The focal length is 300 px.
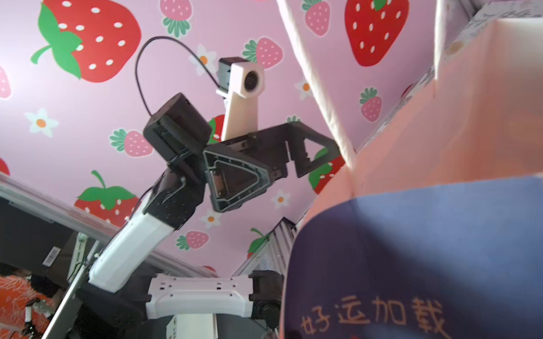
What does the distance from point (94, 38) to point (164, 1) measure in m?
0.162

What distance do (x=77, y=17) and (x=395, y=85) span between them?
759 millimetres

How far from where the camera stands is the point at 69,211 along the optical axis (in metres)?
0.769

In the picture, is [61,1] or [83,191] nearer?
[61,1]

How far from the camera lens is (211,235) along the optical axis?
889 mm

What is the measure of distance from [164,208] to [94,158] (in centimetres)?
44.2

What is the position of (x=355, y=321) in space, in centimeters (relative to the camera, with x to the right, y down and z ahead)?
(2.8, 4.7, 9.5)

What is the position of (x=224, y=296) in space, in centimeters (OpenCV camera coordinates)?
(-8.7, 22.2, 54.3)

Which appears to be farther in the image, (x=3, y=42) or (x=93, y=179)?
(x=93, y=179)

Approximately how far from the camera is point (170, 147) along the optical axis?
1.256 feet

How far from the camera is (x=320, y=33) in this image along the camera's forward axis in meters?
0.719

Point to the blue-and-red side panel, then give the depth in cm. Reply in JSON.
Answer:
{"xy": [480, 290], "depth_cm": 7.6}

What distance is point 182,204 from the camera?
0.406m

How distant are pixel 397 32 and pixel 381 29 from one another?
0.148 ft

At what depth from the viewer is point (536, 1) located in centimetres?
59.4

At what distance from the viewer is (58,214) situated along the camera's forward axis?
0.756 meters

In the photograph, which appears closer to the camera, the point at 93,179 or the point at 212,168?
the point at 212,168

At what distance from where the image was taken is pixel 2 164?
70.3cm
